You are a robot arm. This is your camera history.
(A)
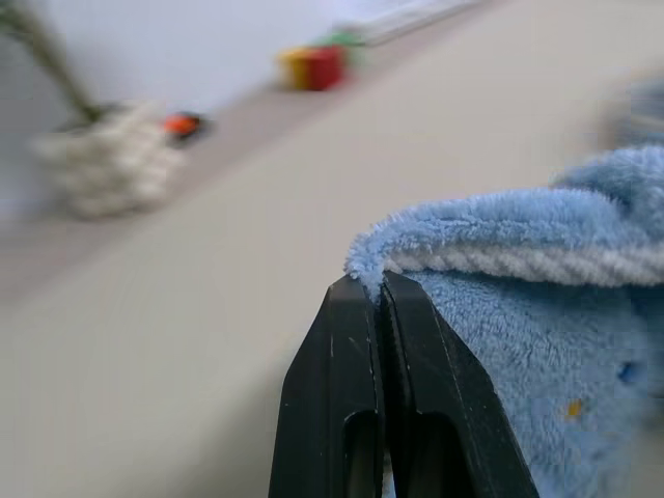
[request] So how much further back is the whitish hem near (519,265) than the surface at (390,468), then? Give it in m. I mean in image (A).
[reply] 0.022 m
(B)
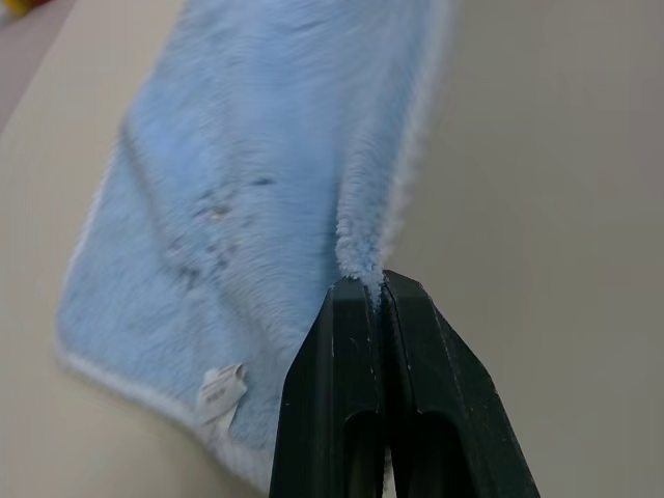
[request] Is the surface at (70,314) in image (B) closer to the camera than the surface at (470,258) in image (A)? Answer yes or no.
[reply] no
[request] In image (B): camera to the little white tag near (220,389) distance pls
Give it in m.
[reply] 0.126 m
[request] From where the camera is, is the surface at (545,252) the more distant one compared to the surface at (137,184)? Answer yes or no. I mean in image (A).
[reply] no
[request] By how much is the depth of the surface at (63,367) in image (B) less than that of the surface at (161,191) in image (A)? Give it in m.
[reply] 0.192 m
